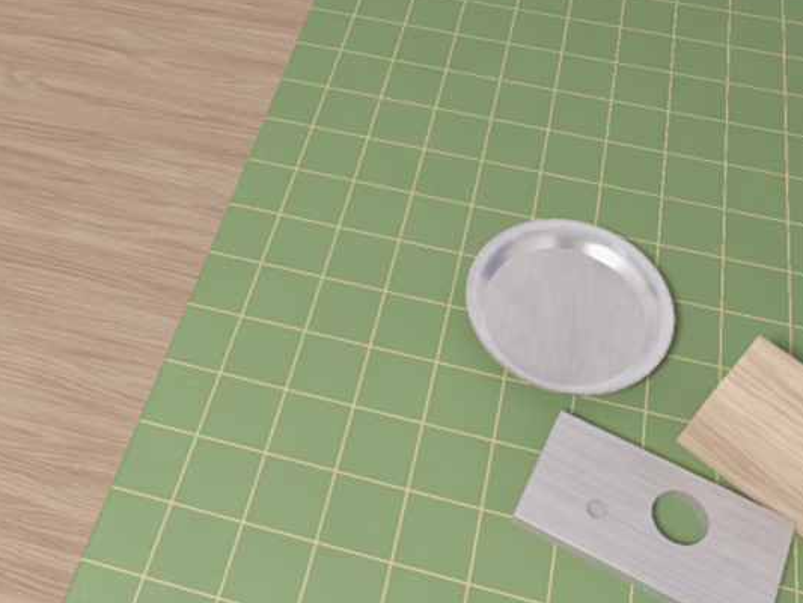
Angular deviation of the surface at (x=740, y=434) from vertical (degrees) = 0
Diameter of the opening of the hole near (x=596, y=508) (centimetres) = 0.9
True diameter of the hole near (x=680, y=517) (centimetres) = 2.5
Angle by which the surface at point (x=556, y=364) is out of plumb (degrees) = 90
